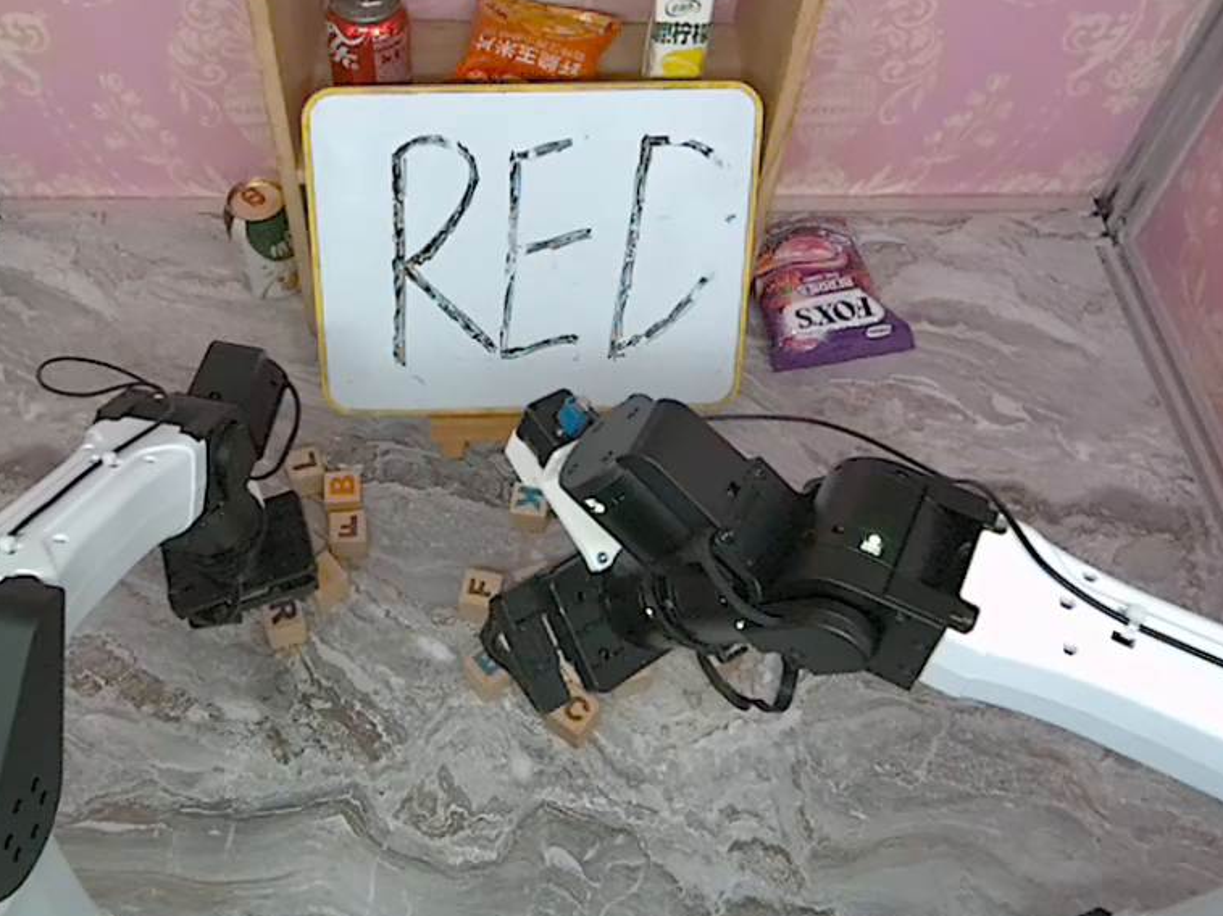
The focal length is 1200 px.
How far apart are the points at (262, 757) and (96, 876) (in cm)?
13.4
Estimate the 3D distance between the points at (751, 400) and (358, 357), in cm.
35.6
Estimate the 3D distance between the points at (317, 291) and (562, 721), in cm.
38.0
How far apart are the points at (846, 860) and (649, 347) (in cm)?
40.3
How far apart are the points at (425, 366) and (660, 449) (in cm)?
49.2
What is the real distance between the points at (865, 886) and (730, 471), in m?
0.466
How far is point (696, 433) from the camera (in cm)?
52.4
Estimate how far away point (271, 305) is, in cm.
114.2
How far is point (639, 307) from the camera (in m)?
0.974
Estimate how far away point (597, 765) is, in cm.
87.6
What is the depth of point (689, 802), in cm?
85.8
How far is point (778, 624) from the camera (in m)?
0.488
